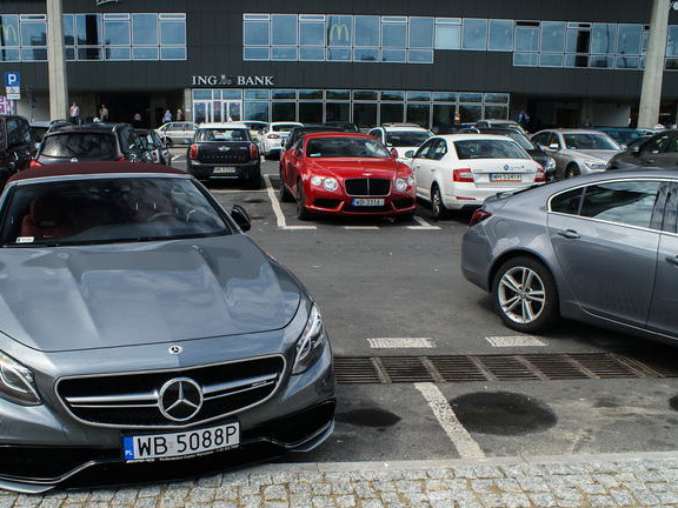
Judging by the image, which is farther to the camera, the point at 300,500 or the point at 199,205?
the point at 199,205

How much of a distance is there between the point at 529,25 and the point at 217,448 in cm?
4253

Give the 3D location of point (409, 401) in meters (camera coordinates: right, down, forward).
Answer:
(0.47, 0.99, 4.68)

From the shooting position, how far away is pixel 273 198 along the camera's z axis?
15668mm

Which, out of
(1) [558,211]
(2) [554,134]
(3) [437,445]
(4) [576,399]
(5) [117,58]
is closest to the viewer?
(3) [437,445]

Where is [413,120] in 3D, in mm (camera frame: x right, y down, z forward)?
(4532, -8102, 42228)

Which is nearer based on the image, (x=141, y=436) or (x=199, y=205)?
(x=141, y=436)

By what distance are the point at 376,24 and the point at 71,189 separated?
37799 mm

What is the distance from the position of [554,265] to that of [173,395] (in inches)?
147

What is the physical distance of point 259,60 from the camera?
40.3 metres

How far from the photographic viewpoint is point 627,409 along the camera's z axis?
15.1ft

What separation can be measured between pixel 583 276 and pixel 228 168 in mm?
11990

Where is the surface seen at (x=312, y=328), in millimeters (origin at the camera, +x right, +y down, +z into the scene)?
(-142, 400, 3724)

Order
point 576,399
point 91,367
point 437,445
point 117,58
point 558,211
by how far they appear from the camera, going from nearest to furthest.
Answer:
point 91,367, point 437,445, point 576,399, point 558,211, point 117,58

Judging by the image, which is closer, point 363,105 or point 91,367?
point 91,367

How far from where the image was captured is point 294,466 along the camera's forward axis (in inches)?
142

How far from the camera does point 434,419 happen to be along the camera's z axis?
4392 millimetres

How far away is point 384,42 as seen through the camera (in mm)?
40649

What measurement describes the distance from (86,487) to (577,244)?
412 centimetres

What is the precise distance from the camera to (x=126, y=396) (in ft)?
10.3

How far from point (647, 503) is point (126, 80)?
41.3m

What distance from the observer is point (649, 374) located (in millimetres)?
5282

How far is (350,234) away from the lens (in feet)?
37.6
